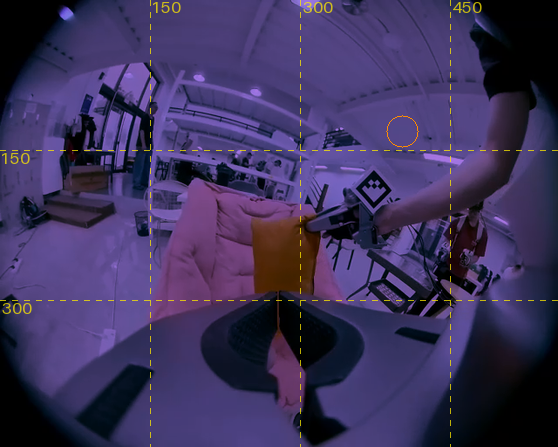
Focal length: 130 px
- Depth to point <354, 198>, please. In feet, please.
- 0.8 feet.
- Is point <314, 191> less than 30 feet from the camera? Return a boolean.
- True
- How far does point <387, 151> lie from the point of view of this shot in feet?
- 9.3 feet.
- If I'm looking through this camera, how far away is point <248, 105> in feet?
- 4.4 feet.
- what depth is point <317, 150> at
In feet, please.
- 5.8 feet.
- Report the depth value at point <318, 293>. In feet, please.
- 1.6 feet.
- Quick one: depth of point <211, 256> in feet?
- 1.6 feet.
